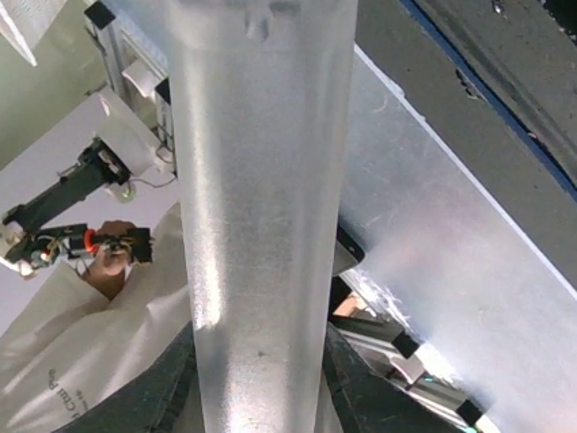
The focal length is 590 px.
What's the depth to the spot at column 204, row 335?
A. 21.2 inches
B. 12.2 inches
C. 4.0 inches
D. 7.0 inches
C.
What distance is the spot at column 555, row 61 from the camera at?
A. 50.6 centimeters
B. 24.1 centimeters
B.
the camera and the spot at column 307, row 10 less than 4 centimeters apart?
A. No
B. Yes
A.
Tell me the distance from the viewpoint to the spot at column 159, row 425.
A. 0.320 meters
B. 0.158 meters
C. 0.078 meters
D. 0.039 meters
C.
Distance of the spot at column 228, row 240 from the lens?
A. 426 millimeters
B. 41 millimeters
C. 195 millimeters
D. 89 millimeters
D.
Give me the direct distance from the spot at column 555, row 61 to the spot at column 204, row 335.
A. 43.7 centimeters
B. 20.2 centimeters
B.
